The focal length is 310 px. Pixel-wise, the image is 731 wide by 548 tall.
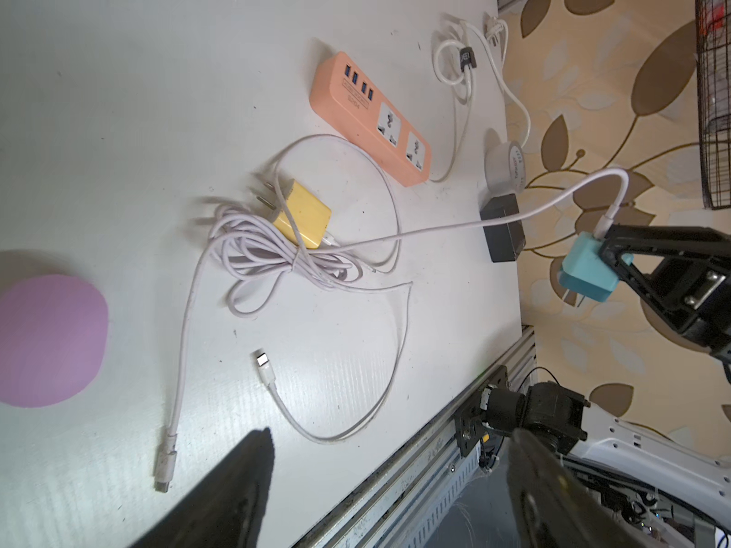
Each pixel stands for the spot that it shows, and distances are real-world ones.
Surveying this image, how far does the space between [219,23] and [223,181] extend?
4.46 inches

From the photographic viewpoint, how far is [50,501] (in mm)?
176

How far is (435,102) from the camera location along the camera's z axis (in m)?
0.449

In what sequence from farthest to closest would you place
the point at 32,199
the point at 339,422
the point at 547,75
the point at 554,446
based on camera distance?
the point at 547,75 → the point at 554,446 → the point at 339,422 → the point at 32,199

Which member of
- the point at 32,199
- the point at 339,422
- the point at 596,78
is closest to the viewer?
the point at 32,199

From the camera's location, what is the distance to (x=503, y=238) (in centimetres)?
53.1

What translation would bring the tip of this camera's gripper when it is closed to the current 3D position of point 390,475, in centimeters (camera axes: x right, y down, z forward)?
(2.2, 16.8, 25.7)

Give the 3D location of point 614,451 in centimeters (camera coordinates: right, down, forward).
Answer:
(32.0, 21.3, 36.6)

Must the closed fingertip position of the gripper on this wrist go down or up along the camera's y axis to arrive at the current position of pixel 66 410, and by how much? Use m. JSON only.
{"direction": "down", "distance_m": 0.019}

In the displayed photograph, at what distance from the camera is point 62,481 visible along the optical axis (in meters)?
0.179

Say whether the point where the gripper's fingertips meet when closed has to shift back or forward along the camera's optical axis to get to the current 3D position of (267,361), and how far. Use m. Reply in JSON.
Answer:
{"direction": "forward", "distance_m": 0.160}

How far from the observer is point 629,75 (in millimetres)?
549

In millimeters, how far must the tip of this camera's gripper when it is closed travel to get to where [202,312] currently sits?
182

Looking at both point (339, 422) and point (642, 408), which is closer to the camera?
point (339, 422)

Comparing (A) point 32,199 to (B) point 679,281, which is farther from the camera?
(B) point 679,281

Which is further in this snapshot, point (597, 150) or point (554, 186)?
point (554, 186)

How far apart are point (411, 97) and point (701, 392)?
2.417ft

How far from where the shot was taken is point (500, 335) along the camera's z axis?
589 millimetres

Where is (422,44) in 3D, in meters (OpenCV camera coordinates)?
(0.083, -0.308, 0.430)

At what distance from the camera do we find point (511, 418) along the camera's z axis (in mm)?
460

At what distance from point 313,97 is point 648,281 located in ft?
1.091

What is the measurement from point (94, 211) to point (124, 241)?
0.020m

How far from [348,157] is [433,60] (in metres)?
0.247

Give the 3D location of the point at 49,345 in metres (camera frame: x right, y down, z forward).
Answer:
(-0.150, 0.032, 0.159)

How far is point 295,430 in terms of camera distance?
0.903 ft

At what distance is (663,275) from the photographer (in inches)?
9.19

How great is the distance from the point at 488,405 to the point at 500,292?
21.0 centimetres
